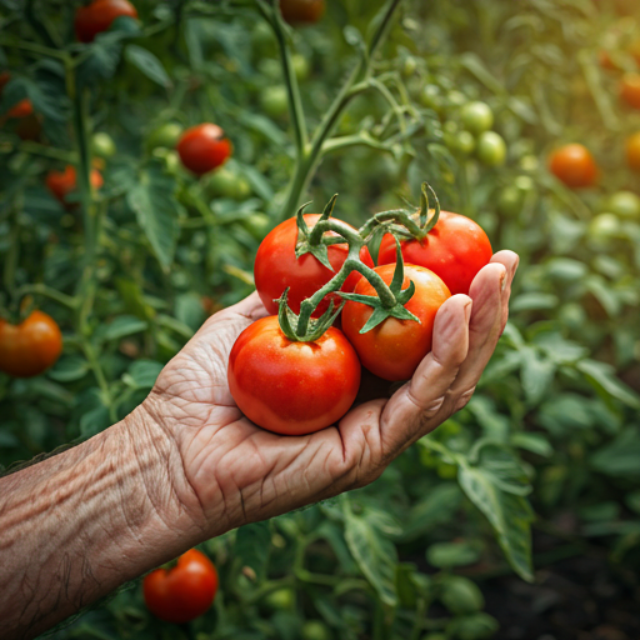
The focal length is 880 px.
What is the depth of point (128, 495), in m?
0.440
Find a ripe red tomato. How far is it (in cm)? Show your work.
Location: (293, 378)
Edge pixels: (229, 366), (356, 390)
Apparent size = sqrt((356 - 229)^2 + (390 - 366)^2) = 129 px
Actual size ≈ 6.1 cm
Depth = focal length * actual size / apparent size = 880 * 6.1 / 129 = 41.6 cm
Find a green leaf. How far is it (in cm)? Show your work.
Location: (371, 554)
Edge pixels: (344, 495), (396, 603)
Apparent size = sqrt((396 - 344)^2 + (603 - 495)^2) = 120 px
Actual size ≈ 7.0 cm
Depth = focal length * actual size / apparent size = 880 * 7.0 / 120 = 51.3 cm
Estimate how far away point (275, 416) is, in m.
0.418
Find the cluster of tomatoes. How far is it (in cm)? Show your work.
Location: (339, 355)
Edge pixels: (234, 398), (474, 223)
Apparent size = sqrt((474 - 234)^2 + (398 - 223)^2) = 297 px
Actual size ≈ 14.3 cm
Depth = focal length * actual size / apparent size = 880 * 14.3 / 297 = 42.4 cm
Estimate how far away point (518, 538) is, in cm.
50.3
